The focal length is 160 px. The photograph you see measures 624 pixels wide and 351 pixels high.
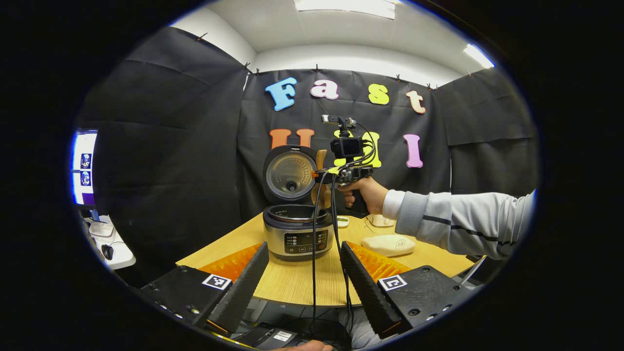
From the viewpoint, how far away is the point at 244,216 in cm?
109.4

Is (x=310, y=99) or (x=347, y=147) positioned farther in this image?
(x=310, y=99)

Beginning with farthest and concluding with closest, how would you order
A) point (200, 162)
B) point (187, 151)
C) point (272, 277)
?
point (200, 162)
point (187, 151)
point (272, 277)

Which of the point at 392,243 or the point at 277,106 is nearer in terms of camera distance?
the point at 392,243

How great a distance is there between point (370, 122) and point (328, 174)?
3.236ft

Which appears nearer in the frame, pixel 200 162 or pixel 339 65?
pixel 200 162

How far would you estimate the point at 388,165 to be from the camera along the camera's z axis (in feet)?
3.478

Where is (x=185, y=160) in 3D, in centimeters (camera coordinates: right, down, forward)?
(-74.8, -11.2, 69.0)

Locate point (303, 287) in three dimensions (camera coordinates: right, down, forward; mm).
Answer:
(-21, 296, 277)

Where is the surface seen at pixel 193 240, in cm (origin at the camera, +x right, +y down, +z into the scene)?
(-74.2, 45.2, 67.5)

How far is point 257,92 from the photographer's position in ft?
3.638

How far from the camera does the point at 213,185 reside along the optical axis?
34.44 inches

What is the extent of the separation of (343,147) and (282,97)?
1073 millimetres

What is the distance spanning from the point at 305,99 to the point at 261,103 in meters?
0.370

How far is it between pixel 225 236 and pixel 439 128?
5.772 ft

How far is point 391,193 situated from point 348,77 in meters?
1.325

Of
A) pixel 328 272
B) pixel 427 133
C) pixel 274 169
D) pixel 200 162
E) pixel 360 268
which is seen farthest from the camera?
pixel 427 133

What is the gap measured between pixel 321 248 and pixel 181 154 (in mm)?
918

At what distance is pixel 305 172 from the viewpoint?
0.588 meters

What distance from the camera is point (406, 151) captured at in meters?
1.046

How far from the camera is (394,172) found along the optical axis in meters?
1.054

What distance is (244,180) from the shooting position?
1089 millimetres

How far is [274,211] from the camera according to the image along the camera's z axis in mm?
533
